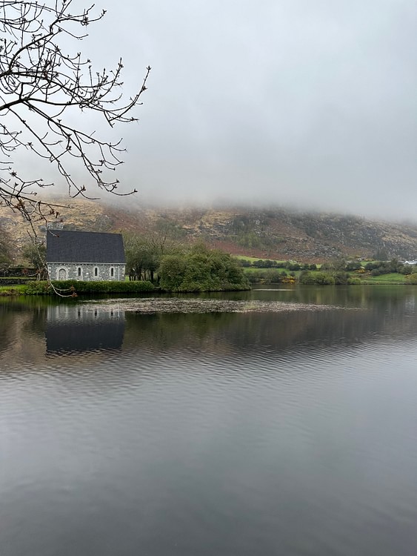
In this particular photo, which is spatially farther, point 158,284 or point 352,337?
point 158,284

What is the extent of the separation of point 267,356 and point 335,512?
11937 millimetres

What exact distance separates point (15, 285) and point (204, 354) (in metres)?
47.9

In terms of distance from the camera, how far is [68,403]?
41.2 feet

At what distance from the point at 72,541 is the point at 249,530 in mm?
2752

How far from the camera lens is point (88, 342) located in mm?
22266

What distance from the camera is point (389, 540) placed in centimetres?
652

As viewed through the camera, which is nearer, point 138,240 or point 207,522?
point 207,522

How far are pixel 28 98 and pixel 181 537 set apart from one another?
646cm

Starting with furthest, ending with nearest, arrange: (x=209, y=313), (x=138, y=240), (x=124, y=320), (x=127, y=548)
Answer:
(x=138, y=240), (x=209, y=313), (x=124, y=320), (x=127, y=548)

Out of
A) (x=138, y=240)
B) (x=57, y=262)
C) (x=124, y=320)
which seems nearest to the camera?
(x=124, y=320)

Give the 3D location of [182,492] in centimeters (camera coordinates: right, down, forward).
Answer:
(-48, 394, 775)

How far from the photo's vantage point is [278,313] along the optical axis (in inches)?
1417

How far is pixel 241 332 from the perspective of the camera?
25922mm

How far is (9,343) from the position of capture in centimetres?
2162

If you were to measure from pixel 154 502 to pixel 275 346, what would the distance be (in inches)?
579

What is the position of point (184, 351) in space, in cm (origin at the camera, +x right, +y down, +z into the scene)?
(-113, 348, 2006)

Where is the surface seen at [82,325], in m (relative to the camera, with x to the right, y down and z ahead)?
(-8.40, 3.14, 28.09)

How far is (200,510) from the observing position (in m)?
7.19

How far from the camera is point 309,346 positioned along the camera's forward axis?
2167 cm

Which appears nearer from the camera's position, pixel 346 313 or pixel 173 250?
pixel 346 313

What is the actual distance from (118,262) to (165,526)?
63444 millimetres

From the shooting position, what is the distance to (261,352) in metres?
20.0
